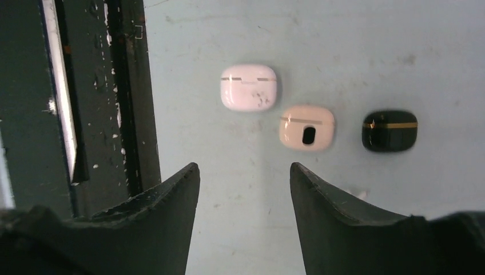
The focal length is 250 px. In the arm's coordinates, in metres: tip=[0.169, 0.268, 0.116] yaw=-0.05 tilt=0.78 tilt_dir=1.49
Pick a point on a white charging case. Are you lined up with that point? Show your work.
White charging case: pixel (248, 79)
Going straight down, the gripper lands at: (241, 144)
Offset right in the image ≈ 0.007 m
Offset up in the image ≈ 0.062 m
Image right, in the arm's axes = (cos(yaw), sin(yaw)) = (cos(-0.05), sin(-0.05)) = (0.999, -0.050)
Image up, in the arm's axes = (-sin(yaw), cos(yaw)) = (0.050, 0.999)
Move = offset right × image right + offset up × image up = 0.007 × (0.999, -0.050) + 0.062 × (0.050, 0.999) = (0.010, 0.062) m
Goal = tip + move = (0.169, 0.268) + (0.010, 0.062) = (0.179, 0.330) m
Distance to move = √(0.010² + 0.062²) = 0.063 m
Lined up (within 0.02 m)? 0.063 ≥ 0.02, so no
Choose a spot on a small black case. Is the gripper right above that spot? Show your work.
Small black case: pixel (389, 127)
Going straight down, the gripper lands at: (241, 144)
Offset right in the image ≈ 0.144 m
Offset up in the image ≈ 0.017 m
Image right, in the arm's axes = (cos(yaw), sin(yaw)) = (cos(-0.05), sin(-0.05)) = (0.999, -0.050)
Image up, in the arm's axes = (-sin(yaw), cos(yaw)) = (0.050, 0.999)
Move = offset right × image right + offset up × image up = 0.144 × (0.999, -0.050) + 0.017 × (0.050, 0.999) = (0.145, 0.010) m
Goal = tip + move = (0.169, 0.268) + (0.145, 0.010) = (0.314, 0.278) m
Distance to move = √(0.145² + 0.010²) = 0.145 m
Lined up (within 0.02 m)? 0.145 ≥ 0.02, so no
